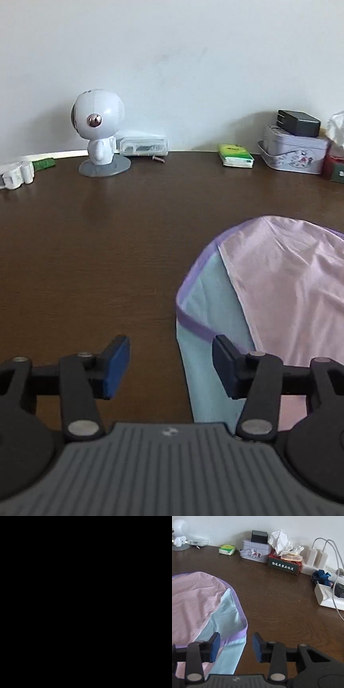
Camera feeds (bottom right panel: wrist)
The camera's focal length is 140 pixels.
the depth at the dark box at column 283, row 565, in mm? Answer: It's roughly 439 millimetres from the lens.
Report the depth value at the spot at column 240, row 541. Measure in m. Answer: About 0.533 metres from the camera.
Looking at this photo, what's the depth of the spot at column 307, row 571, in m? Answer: Depth: 0.457 metres.
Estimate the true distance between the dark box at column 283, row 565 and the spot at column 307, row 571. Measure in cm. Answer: approx 8.9 centimetres
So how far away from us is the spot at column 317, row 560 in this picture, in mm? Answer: It's about 443 millimetres away.
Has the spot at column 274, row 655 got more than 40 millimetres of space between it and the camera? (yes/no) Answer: yes
